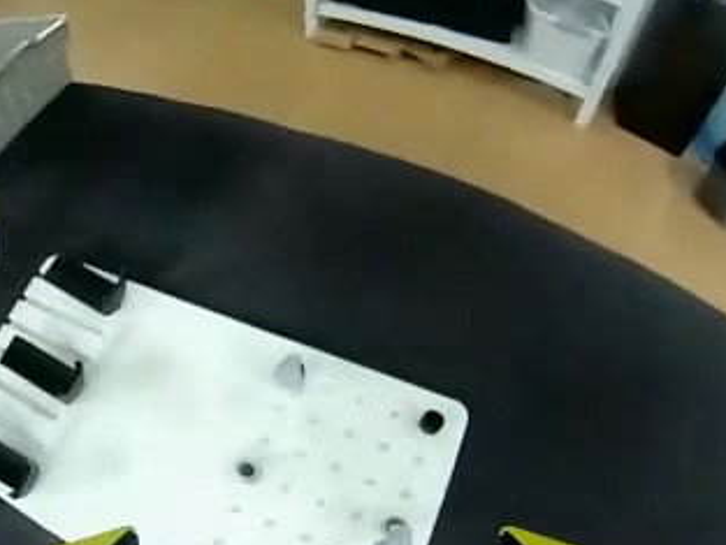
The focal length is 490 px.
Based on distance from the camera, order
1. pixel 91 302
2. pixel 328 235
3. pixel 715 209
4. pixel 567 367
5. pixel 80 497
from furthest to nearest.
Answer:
pixel 715 209
pixel 328 235
pixel 567 367
pixel 91 302
pixel 80 497

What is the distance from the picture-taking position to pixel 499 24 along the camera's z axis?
1.68 metres

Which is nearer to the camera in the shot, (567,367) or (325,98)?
(567,367)

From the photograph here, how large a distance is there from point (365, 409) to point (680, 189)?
1933 mm

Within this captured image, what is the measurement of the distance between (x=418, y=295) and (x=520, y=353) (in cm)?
7.5

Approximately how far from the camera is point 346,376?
0.27 metres

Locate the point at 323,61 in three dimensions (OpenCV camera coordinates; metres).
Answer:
(-0.141, -0.839, 1.807)

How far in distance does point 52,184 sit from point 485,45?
1768 millimetres

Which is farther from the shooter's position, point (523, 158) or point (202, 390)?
point (523, 158)

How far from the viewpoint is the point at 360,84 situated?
1.73 m

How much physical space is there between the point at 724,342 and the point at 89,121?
593mm

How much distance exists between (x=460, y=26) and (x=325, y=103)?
650 millimetres

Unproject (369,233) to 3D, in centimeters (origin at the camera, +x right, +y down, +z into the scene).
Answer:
(0.5, -2.7, 34.1)

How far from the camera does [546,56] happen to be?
5.443 feet

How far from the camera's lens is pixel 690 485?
25.6 cm

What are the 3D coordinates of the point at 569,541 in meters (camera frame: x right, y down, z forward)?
(0.122, 0.147, 0.232)

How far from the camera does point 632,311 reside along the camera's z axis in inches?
12.95

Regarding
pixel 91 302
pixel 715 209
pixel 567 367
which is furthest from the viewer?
pixel 715 209

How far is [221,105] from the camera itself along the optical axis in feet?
5.26

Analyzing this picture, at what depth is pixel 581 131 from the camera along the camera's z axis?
5.705ft

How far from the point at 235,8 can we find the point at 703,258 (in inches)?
87.99

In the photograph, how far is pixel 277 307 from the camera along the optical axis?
30.0 centimetres

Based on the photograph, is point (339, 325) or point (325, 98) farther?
point (325, 98)
